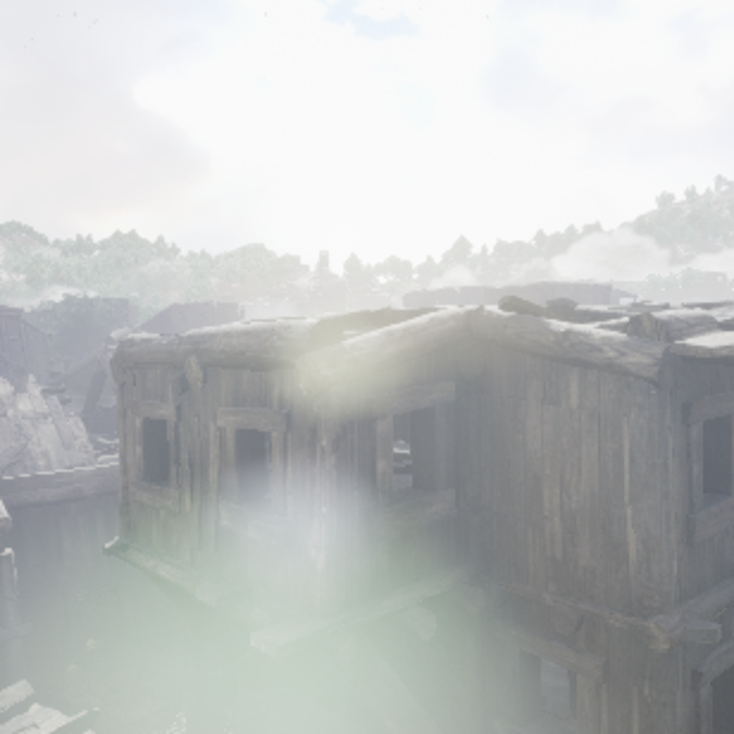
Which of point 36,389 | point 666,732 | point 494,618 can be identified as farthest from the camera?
point 36,389

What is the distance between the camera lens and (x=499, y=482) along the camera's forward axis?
8821 millimetres

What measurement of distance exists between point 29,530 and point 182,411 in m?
12.3

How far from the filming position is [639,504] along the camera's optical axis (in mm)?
7574

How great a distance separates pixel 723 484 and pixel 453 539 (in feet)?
9.83

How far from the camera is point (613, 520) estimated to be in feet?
25.6

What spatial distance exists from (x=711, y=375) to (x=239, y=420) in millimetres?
5073

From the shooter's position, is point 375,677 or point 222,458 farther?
point 222,458

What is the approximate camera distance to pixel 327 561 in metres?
7.53

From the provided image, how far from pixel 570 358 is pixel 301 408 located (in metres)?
2.86

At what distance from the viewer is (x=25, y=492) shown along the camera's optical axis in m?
19.3

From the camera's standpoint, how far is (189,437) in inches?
375

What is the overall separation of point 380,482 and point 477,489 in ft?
5.13

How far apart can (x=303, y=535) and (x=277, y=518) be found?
39 centimetres

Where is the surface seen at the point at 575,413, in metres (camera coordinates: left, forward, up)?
(-2.17, 8.15, -0.54)

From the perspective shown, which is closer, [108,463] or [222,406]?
[222,406]

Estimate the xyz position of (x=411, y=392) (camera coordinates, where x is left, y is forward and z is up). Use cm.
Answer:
(-46, 835, -32)

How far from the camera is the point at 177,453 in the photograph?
9723 mm

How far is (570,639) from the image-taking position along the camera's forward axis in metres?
8.18

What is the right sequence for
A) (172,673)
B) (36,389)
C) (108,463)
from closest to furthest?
(172,673) < (108,463) < (36,389)

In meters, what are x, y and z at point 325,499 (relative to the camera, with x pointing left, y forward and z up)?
(0.43, 7.56, -1.36)

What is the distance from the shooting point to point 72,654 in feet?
64.7

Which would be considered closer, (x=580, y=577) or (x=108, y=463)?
(x=580, y=577)
